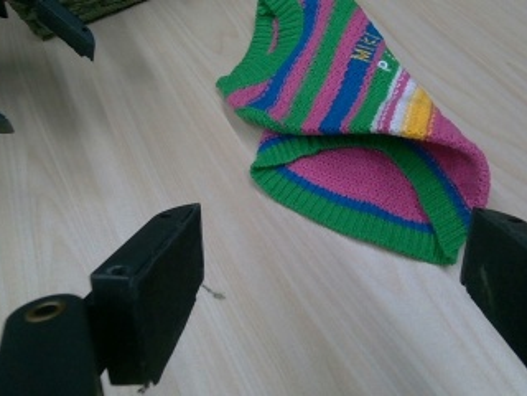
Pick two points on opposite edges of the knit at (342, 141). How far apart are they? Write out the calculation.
Physical size: about 12.3 cm
Opposite edges: (276, 198), (413, 82)
Size in the image = sqrt((413 - 276)^2 + (198 - 82)^2) = 180 px
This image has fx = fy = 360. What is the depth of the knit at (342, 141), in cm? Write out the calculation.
Depth = focal length * physical size / size in the image = 360 * 12.3 / 180 = 24.6 cm
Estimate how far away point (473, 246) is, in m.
0.092
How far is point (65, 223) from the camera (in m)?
0.242
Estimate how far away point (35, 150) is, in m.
0.272
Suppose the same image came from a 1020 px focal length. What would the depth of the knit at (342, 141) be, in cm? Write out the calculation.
Depth = focal length * physical size / size in the image = 1020 * 12.3 / 180 = 69.7 cm
